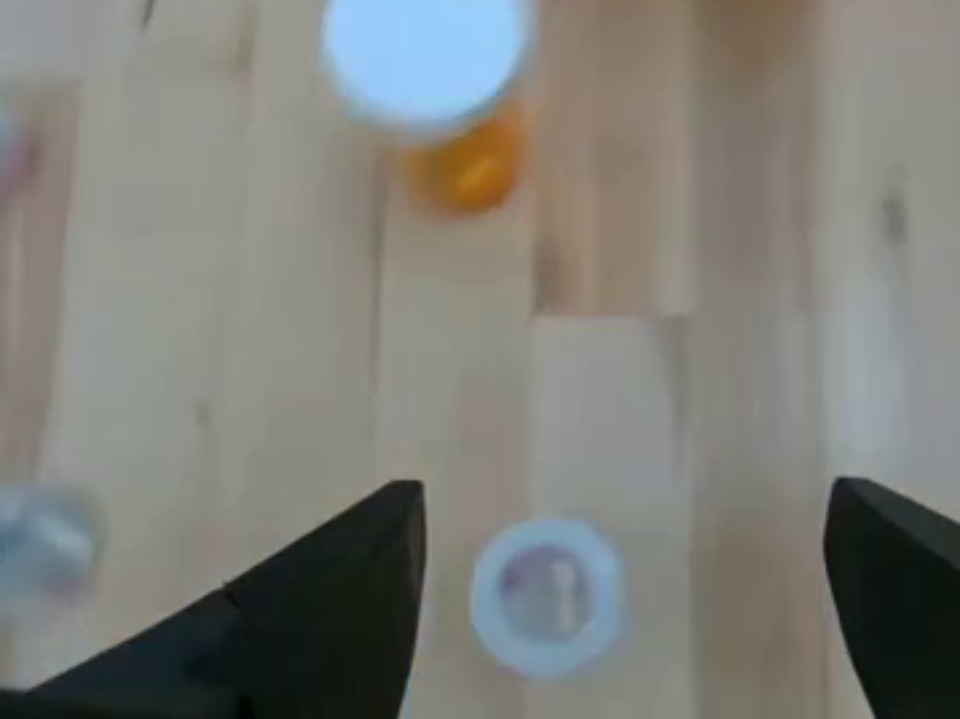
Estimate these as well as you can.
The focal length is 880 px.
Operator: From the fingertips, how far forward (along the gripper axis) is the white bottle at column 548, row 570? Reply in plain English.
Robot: The along-axis distance from the fingertips to the white bottle at column 548, row 570 works out to 10.6 cm.
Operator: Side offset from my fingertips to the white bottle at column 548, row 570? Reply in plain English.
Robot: The side-to-side move that centers the gripper on the white bottle at column 548, row 570 is 1.2 cm to the left.
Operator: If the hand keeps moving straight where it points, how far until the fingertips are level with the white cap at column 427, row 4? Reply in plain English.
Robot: Measured along the approach axis, the fingertips are short of the white cap at column 427, row 4 by 11.4 cm.
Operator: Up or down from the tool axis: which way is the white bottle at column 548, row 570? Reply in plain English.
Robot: In the gripper's frame, pointing straight at the white bottle at column 548, row 570 requires the gripper to move down.
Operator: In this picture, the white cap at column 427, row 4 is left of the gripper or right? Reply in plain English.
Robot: Measured against the claw, the white cap at column 427, row 4 lies left.
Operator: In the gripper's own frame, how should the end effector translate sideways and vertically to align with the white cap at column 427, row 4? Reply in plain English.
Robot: The in-plane displacement from the gripper axis to the white cap at column 427, row 4 amounts to 3.8 cm to the left and 6.4 cm up.
